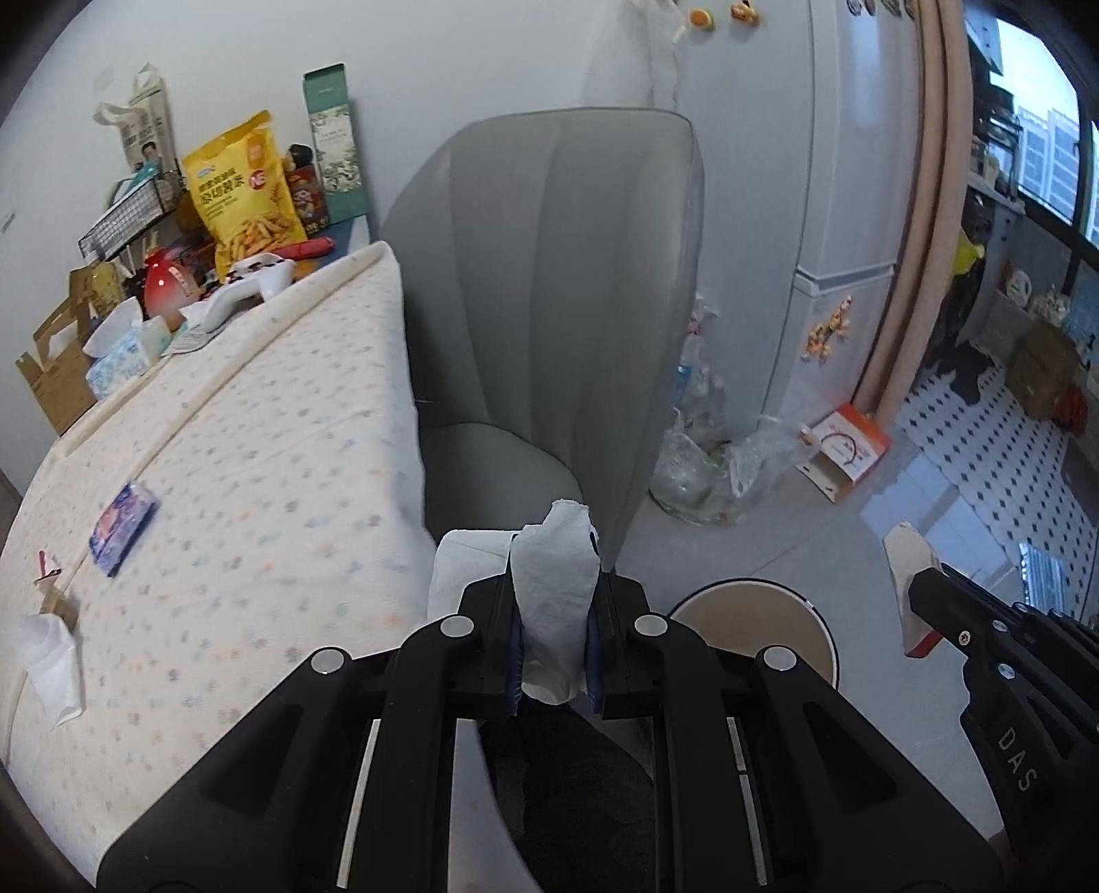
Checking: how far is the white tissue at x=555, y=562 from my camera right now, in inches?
~3.4 inches
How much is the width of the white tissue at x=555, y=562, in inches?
~0.6 inches
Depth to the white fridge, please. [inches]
~22.0 inches
